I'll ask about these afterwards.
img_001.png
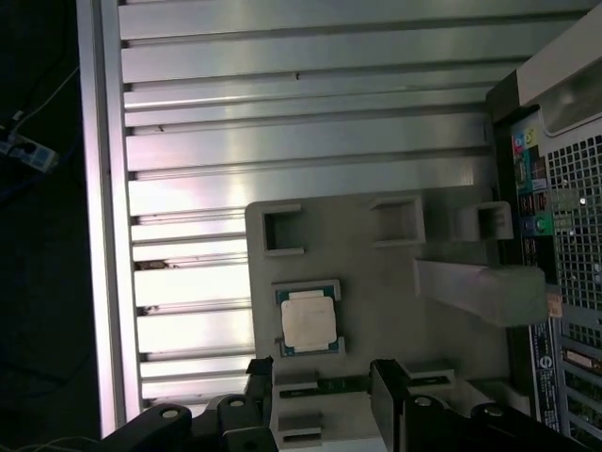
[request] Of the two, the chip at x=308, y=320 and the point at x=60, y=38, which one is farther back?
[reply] point at x=60, y=38
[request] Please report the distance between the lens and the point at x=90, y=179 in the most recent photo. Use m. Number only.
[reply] 0.322
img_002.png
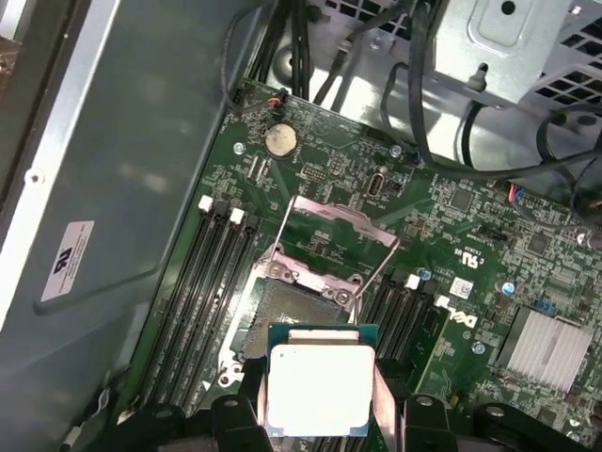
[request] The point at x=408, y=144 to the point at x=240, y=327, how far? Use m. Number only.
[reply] 0.164
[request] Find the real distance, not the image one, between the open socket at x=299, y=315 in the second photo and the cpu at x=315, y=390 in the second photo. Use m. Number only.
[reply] 0.097
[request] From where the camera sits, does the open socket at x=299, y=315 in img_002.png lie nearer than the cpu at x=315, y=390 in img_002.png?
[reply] nope
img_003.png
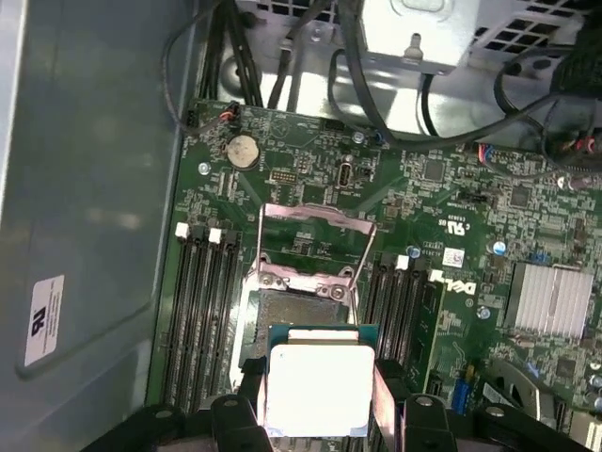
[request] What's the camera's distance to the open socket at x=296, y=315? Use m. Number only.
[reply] 0.242
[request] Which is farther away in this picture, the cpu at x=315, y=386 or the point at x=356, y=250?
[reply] point at x=356, y=250
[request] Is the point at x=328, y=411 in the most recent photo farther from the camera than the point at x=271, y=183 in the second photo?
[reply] nope
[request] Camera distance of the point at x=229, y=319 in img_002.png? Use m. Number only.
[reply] 0.247
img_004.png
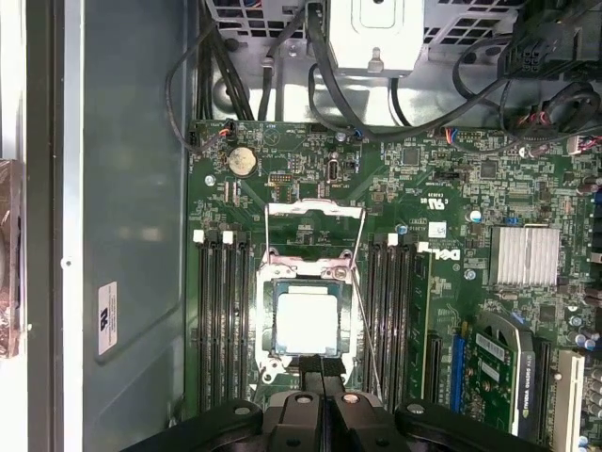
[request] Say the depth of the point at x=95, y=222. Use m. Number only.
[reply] 0.156
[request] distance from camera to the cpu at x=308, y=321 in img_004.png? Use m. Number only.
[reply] 0.276
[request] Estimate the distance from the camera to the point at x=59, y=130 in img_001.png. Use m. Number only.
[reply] 1.127
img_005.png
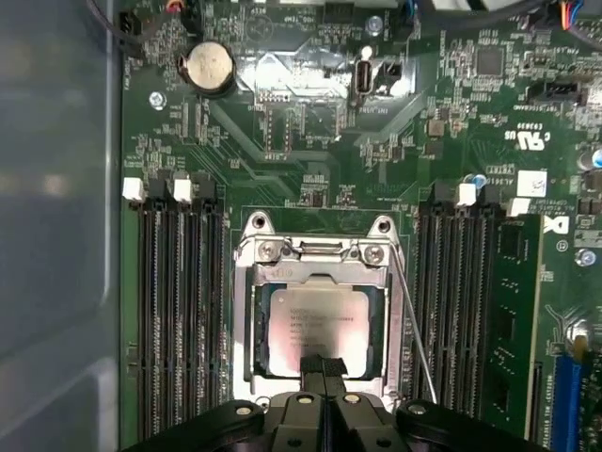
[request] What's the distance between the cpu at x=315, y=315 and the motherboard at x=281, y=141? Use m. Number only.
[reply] 0.079
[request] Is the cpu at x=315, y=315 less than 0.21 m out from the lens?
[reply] yep
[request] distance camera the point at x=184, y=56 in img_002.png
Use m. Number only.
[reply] 0.155
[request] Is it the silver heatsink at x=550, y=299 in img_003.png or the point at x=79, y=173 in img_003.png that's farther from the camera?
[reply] silver heatsink at x=550, y=299 in img_003.png
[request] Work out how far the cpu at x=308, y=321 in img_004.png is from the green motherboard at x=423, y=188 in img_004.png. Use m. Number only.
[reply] 0.132
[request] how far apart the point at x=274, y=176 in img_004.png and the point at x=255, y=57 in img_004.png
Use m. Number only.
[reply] 0.097
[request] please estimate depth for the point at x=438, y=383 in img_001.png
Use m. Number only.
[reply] 0.292
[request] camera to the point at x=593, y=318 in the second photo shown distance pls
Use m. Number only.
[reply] 0.246
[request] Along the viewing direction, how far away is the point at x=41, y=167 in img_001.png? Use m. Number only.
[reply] 1.095
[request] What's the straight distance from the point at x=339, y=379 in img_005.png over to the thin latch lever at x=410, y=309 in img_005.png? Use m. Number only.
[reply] 0.053
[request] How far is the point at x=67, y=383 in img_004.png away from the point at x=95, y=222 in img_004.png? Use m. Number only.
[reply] 0.063
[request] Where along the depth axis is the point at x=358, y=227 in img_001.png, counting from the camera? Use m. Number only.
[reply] 0.319
